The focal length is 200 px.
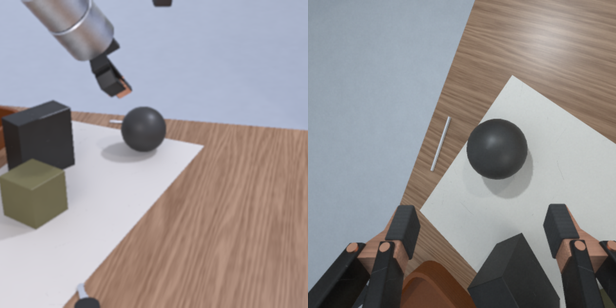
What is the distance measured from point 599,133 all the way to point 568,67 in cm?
8.0

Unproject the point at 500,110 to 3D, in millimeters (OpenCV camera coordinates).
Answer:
(50, -55, 245)

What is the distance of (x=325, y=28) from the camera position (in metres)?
1.548

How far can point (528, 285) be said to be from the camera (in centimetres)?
18.6

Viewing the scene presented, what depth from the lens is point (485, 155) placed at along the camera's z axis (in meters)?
0.188

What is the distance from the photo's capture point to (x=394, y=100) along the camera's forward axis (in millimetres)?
1274

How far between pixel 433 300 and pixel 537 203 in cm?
22.6

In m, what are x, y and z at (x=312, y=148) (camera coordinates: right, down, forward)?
(-1.186, -0.043, 1.706)

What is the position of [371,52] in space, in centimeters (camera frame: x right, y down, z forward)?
(-57.8, -65.5, 134.4)

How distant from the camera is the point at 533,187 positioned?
0.232 m

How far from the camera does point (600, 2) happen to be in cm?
19.1

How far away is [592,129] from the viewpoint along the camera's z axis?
0.199 meters

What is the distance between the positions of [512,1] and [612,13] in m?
0.110

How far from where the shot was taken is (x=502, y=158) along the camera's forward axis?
0.604 ft

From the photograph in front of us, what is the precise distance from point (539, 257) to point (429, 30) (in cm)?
123.8

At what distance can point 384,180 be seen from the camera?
135.3 cm
